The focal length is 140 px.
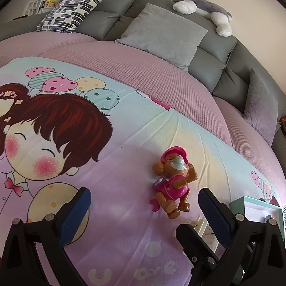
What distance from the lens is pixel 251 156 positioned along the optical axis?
39.4 cm

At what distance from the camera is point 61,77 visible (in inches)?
7.99

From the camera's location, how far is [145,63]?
16.98 inches

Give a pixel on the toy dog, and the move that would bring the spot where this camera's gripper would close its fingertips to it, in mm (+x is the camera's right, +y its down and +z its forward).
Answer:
(173, 180), offset (29, -6, -2)

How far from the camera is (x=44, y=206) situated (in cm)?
9.1

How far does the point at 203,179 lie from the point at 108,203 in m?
0.15

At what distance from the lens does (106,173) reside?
5.37 inches

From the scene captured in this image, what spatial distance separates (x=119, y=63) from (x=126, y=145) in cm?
31.5

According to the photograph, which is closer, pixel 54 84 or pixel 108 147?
pixel 108 147

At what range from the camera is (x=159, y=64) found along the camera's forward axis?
19.60 inches

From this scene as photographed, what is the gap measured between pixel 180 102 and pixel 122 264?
0.36m

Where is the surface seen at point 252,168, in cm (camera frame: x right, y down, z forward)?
(32.7, 7.0, 30.0)

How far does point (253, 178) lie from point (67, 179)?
16.22 inches

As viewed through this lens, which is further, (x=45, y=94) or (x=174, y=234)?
(x=45, y=94)

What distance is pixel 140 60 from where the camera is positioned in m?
0.44

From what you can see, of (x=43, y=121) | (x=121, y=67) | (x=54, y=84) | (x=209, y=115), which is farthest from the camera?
(x=209, y=115)

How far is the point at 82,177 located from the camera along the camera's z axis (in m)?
0.12

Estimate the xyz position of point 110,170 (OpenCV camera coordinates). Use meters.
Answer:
(-0.036, 0.029, 0.140)
